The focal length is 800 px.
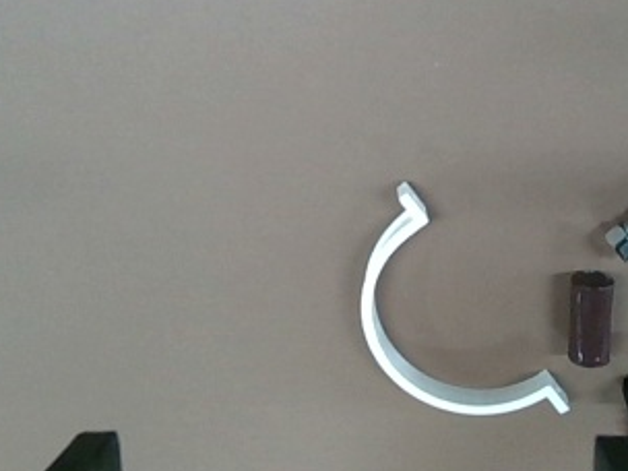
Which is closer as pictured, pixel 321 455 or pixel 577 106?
pixel 577 106

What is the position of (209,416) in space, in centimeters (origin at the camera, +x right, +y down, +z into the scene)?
(-7.7, 13.6, 63.1)

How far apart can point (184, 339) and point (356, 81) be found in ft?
0.761

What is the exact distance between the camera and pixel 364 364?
0.596 m

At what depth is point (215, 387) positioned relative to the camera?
62.1cm

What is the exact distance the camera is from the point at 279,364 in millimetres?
606

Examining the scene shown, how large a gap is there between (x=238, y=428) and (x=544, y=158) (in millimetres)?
308

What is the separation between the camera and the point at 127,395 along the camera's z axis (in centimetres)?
63.5

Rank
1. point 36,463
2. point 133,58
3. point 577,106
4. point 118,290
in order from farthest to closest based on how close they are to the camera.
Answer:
point 36,463 → point 118,290 → point 133,58 → point 577,106

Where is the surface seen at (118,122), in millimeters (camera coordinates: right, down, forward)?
(-132, -78, 560)

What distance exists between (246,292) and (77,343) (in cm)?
13.8

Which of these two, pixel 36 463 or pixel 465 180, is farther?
pixel 36 463

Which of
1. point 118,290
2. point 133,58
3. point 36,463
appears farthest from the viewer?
point 36,463

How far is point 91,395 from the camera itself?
2.099ft

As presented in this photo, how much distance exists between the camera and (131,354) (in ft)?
2.041

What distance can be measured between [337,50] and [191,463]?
0.341 metres

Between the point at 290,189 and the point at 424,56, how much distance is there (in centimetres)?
13.0

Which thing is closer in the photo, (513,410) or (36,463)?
(513,410)

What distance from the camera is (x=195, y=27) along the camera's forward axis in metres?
0.530

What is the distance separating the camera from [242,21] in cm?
52.3

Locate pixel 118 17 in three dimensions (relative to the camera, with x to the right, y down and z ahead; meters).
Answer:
(-0.127, -0.144, 0.535)

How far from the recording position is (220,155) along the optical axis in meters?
0.558

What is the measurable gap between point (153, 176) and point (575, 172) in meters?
0.290
